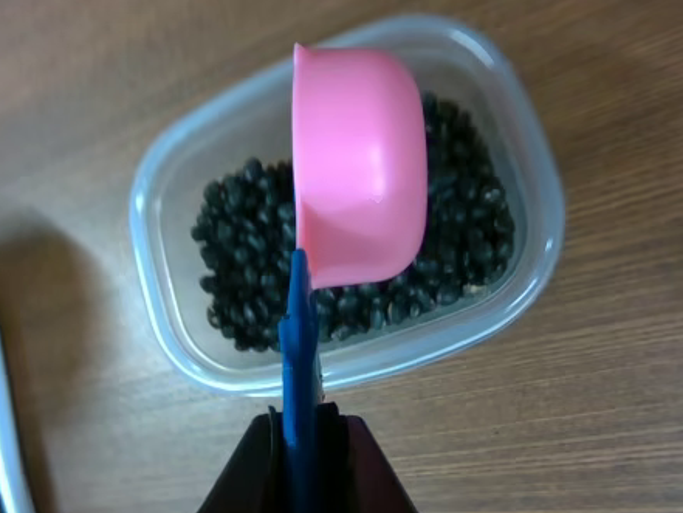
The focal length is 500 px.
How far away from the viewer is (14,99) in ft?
1.10

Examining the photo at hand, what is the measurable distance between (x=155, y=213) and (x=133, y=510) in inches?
7.35

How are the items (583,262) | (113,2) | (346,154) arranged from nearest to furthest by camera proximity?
(346,154) < (583,262) < (113,2)

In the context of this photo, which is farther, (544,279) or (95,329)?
(95,329)

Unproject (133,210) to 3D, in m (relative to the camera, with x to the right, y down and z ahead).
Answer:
(-0.088, -0.020, 0.207)

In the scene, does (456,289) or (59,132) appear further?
(59,132)

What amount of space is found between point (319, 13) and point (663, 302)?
0.21 metres

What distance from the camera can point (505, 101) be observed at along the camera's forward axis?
0.17m

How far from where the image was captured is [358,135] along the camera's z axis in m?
0.12

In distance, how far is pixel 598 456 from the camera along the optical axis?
217 millimetres

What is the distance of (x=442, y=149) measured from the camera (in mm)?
212

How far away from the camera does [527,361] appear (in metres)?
0.23

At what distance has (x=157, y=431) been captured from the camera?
283 millimetres

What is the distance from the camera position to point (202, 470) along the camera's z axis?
10.74 inches

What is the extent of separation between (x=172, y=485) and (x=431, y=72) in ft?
0.83

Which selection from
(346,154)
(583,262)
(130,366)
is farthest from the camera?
(130,366)

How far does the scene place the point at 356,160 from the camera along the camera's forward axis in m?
0.12

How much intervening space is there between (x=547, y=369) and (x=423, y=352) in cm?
8.2

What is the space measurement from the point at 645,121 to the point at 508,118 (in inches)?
3.59

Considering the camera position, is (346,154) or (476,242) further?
(476,242)

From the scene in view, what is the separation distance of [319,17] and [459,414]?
214mm

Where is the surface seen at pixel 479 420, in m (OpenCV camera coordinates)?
(0.062, 0.075, 0.232)

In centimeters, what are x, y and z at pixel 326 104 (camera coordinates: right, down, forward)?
(-0.4, -3.8, 12.6)
